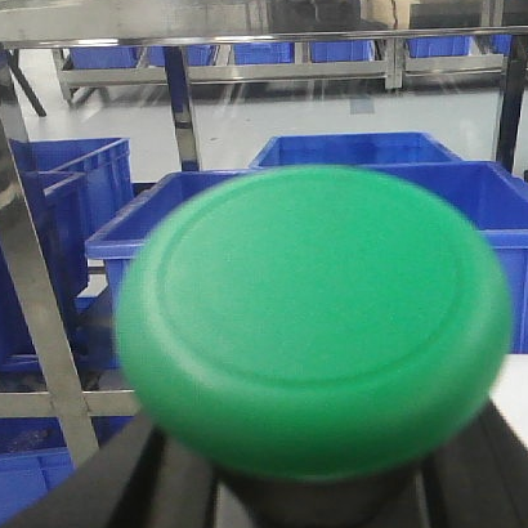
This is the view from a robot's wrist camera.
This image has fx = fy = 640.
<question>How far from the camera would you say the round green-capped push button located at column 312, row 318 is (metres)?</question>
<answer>0.074m</answer>
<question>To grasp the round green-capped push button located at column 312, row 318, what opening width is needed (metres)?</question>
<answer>0.049m</answer>
